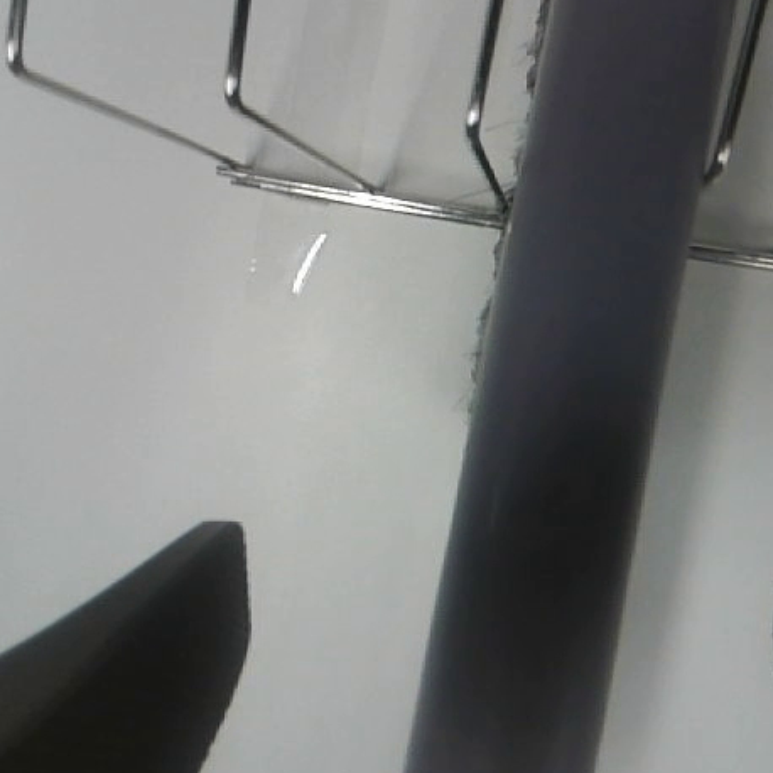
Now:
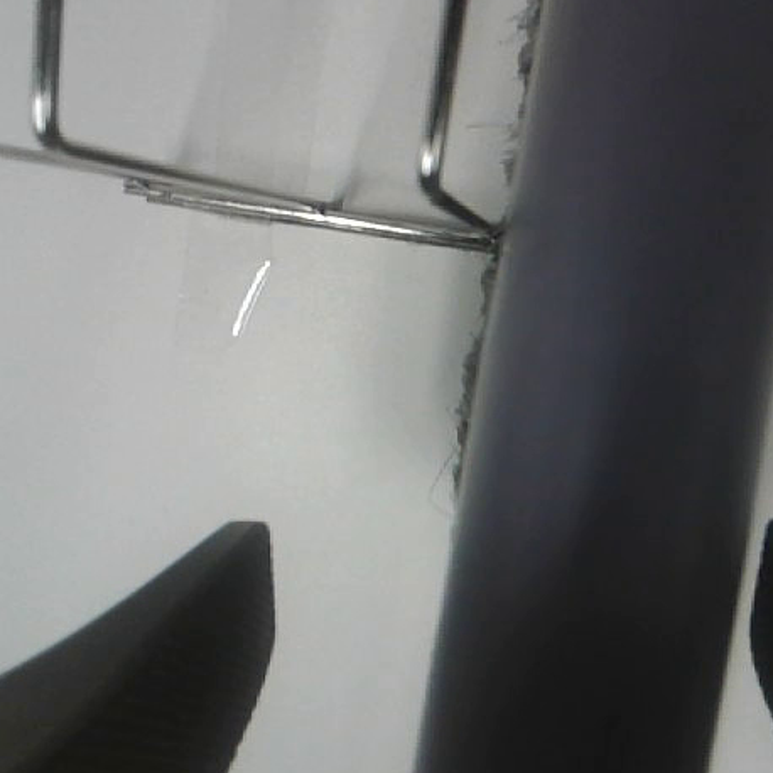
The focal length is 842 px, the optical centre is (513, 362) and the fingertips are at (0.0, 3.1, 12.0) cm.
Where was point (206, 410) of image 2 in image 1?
[269, 357]
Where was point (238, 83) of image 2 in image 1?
[309, 87]
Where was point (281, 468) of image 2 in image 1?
[327, 406]
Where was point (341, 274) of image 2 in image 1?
[382, 246]
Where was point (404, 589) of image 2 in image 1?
[424, 506]
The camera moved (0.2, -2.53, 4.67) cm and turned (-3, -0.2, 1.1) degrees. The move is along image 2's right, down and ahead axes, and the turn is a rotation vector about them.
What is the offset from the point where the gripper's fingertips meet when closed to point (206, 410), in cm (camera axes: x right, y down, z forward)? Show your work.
Match in image 1: (269, 357)
Lens distortion: small
With the camera's turn undone = (269, 357) rotated by (3, 0.2, -1.1) degrees = (271, 318)
Shift in y = 318 - 410 = -92 px
Pixels from centre = 318 - 362 = -44 px
Depth = (focal length · move down - pixels from centre · move ahead) / shift = (842 · (-2.53) - (-44) · 4.67) / (-92) = (-2130.26 - (-205.48)) / (-92) = -1924.78 / (-92) = 20.9 cm
Right of the camera = (x - centre x) · depth / focal length = (206 - 513) · 20.9 / 842 = -7.6 cm
Down from the camera = (y - centre y) · depth / focal length = (410 - 362) · 20.9 / 842 = 1.2 cm
From the fingertips = (right, down, depth) - fingertips = (-7.6, 1.2, 20.9) - (0.0, 3.1, 12.0) = (-7.6, -1.9, 8.9) cm
Would the fingertips close on that exact spot? no
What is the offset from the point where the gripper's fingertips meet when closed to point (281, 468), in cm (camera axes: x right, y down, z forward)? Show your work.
Match in image 1: (327, 406)
Lens distortion: small
With the camera's turn undone = (327, 406) rotated by (3, 0.2, -1.1) degrees = (331, 365)
Shift in y = 365 - 468 = -103 px
Pixels from centre = 365 - 362 = 3 px
Depth = (focal length · move down - pixels from centre · move ahead) / shift = (842 · (-2.53) - 3 · 4.67) / (-103) = (-2130.26 - 14.01) / (-103) = -2144.27 / (-103) = 20.8 cm
Right of the camera = (x - centre x) · depth / focal length = (281 - 513) · 20.8 / 842 = -5.7 cm
Down from the camera = (y - centre y) · depth / focal length = (468 - 362) · 20.8 / 842 = 2.6 cm
From the fingertips = (right, down, depth) - fingertips = (-5.7, 2.6, 20.8) - (0.0, 3.1, 12.0) = (-5.7, -0.5, 8.8) cm
Would the fingertips close on that exact spot? no
